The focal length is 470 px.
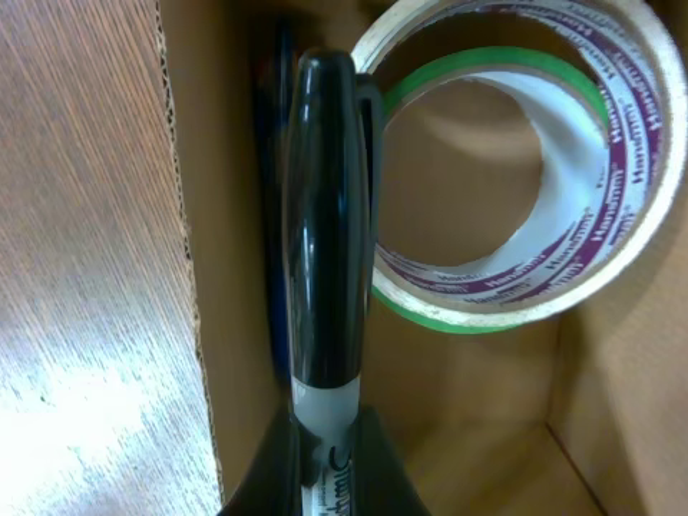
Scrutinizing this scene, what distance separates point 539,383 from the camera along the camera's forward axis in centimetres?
22.7

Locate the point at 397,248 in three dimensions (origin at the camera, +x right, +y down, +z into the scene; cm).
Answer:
(2.3, -0.4, 20.4)

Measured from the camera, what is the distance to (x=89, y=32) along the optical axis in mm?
176

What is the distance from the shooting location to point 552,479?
0.665 ft

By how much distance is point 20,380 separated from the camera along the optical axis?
22.5 cm

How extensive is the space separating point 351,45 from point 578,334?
0.15 metres

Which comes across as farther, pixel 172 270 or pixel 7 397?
pixel 7 397

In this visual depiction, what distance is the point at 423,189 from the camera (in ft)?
0.65

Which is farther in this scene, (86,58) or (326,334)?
(86,58)

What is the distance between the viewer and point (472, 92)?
0.606ft

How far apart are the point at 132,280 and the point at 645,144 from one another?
20.3 cm

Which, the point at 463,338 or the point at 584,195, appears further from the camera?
the point at 463,338

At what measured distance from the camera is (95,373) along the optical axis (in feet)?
0.73

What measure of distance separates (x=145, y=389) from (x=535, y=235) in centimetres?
19.4

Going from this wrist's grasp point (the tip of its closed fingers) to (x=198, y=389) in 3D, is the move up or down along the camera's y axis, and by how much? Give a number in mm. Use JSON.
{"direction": "down", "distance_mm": 30}

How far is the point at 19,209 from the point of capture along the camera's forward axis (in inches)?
7.77

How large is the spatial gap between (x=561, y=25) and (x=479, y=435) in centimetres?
17.9

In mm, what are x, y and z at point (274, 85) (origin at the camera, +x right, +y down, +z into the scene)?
(-26, -65, 174)

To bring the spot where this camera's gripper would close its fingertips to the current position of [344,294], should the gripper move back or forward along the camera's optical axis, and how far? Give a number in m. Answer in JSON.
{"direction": "back", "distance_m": 0.023}

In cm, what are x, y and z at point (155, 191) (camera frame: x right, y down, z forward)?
(-8.0, -2.8, 19.5)

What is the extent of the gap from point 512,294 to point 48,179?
0.625 ft

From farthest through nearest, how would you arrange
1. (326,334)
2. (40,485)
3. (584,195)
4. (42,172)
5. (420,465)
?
(40,485), (420,465), (42,172), (584,195), (326,334)

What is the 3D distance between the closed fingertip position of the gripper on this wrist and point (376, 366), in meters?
0.13

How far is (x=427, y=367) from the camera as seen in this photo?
223mm

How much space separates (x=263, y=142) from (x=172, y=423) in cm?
15.1

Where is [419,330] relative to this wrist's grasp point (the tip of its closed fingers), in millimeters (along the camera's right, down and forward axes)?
(38, -1, 122)

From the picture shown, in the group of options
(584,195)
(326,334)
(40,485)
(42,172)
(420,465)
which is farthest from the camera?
(40,485)
